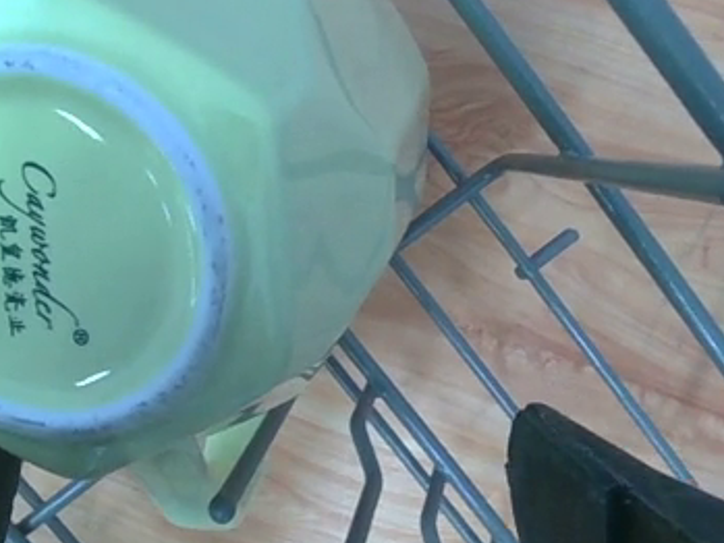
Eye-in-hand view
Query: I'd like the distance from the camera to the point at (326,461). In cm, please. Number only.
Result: 27.1
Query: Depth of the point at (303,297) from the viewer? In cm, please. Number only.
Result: 10.9
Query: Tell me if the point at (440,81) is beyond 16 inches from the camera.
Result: no
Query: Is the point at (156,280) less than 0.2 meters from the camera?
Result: yes
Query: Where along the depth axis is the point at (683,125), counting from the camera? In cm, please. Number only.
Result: 26.4
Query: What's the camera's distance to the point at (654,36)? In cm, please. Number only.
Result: 9.7
